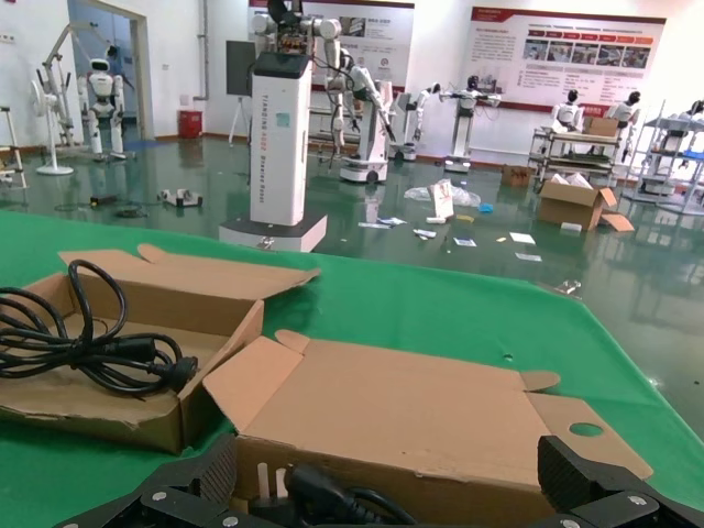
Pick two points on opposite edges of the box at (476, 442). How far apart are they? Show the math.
Actual size ≈ 32.6 cm
Opposite edges: (222, 409), (645, 464)
Apparent size = √((645 − 222)² + (464 − 409)²) = 427 px
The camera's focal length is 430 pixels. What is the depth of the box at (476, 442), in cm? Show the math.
Distance = focal length × actual size / apparent size = 430 × 32.6 / 427 = 32.8 cm
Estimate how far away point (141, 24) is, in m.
5.87
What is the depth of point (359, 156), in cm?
551.1
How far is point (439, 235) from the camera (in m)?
3.71
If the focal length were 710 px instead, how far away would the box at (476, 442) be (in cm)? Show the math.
Distance = focal length × actual size / apparent size = 710 × 32.6 / 427 = 54.2 cm
